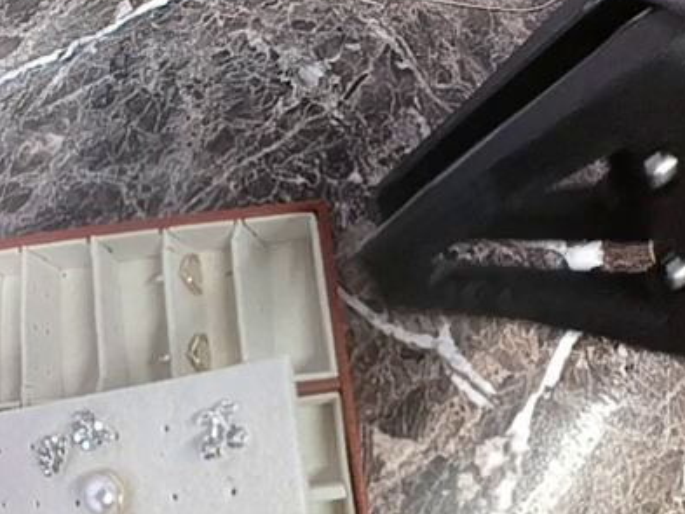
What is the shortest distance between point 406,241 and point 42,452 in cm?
9.8

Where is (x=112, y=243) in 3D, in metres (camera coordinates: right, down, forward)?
(-0.075, -0.005, 0.185)

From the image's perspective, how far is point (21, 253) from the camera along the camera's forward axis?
0.179 meters

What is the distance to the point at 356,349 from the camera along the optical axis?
20.0 centimetres

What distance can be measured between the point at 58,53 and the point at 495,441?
24.1 centimetres

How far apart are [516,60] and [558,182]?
4.6cm

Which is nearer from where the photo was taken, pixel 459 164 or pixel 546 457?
pixel 459 164

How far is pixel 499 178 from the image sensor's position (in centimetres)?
10.3

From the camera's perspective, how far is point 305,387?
17.6 cm

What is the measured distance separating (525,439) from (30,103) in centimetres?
23.7

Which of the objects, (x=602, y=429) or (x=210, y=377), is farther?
(x=602, y=429)

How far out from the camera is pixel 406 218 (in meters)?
0.115

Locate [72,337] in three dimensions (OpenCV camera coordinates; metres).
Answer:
(-0.090, 0.026, 0.185)

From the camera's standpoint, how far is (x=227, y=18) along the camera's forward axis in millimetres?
250

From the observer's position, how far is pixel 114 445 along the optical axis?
11.7cm

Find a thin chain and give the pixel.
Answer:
[473,2]

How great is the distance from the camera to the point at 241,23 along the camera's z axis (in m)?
0.249

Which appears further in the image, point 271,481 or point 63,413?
point 63,413
